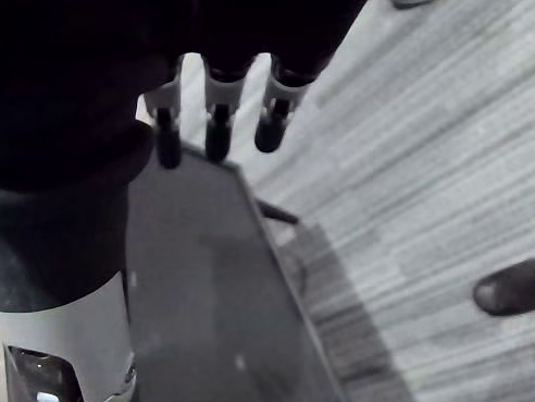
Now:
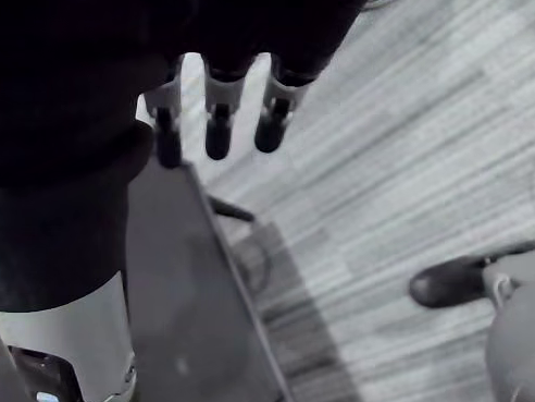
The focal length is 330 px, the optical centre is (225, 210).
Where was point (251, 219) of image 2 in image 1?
[296, 221]
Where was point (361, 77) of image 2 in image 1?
[412, 73]
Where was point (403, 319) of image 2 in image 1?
[465, 325]
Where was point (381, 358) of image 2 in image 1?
[440, 366]
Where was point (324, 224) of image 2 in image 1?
[374, 226]
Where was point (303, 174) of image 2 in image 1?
[351, 174]
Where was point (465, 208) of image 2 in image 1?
[533, 206]
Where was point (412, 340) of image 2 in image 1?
[475, 347]
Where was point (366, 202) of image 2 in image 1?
[421, 201]
